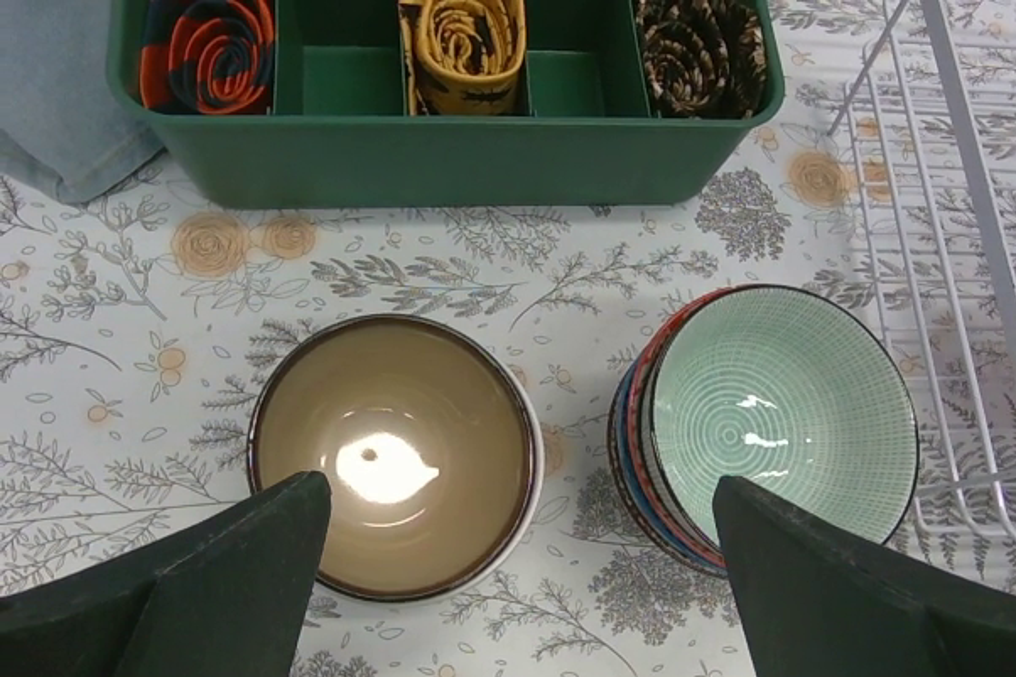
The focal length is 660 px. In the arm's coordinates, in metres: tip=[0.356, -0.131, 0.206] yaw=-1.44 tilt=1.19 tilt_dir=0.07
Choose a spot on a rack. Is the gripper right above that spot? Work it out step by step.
Rack: at (966, 142)
Spot straight below the gripper: (475, 548)
Error right in the image ≈ 0.204 m
Error up in the image ≈ 0.171 m
Image right, in the arm's axes = (cos(yaw), sin(yaw)) = (cos(-1.44), sin(-1.44)) = (0.130, -0.991)
Image up, in the arm's axes = (-sin(yaw), cos(yaw)) = (0.991, 0.130)
Move = error right * image right + error up * image up = 0.204 * (0.130, -0.991) + 0.171 * (0.991, 0.130) = (0.196, -0.180) m
Target = tip + move = (0.356, -0.131) + (0.196, -0.180) = (0.552, -0.311) m
Length of the move = sqrt(0.196^2 + (-0.180)^2) = 0.266 m
Lined up (within 0.02 m)? 0.266 >= 0.02, so no
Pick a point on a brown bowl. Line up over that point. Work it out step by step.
Brown bowl: at (422, 431)
Spot straight below the gripper: (475, 548)
Error right in the image ≈ -0.024 m
Error up in the image ≈ 0.056 m
Image right, in the arm's axes = (cos(yaw), sin(yaw)) = (cos(-1.44), sin(-1.44)) = (0.130, -0.991)
Image up, in the arm's axes = (-sin(yaw), cos(yaw)) = (0.991, 0.130)
Move = error right * image right + error up * image up = -0.024 * (0.130, -0.991) + 0.056 * (0.991, 0.130) = (0.052, 0.031) m
Target = tip + move = (0.356, -0.131) + (0.052, 0.031) = (0.408, -0.100) m
Length of the move = sqrt(0.052^2 + 0.031^2) = 0.061 m
Lined up before moving (within 0.02 m)? 0.061 >= 0.02, so no
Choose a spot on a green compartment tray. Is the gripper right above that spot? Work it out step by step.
Green compartment tray: at (340, 144)
Spot straight below the gripper: (475, 548)
Error right in the image ≈ -0.068 m
Error up in the image ≈ 0.177 m
Image right, in the arm's axes = (cos(yaw), sin(yaw)) = (cos(-1.44), sin(-1.44)) = (0.130, -0.991)
Image up, in the arm's axes = (-sin(yaw), cos(yaw)) = (0.991, 0.130)
Move = error right * image right + error up * image up = -0.068 * (0.130, -0.991) + 0.177 * (0.991, 0.130) = (0.167, 0.090) m
Target = tip + move = (0.356, -0.131) + (0.167, 0.090) = (0.523, -0.041) m
Length of the move = sqrt(0.167^2 + 0.090^2) = 0.190 m
Lined up (within 0.02 m)? 0.190 >= 0.02, so no
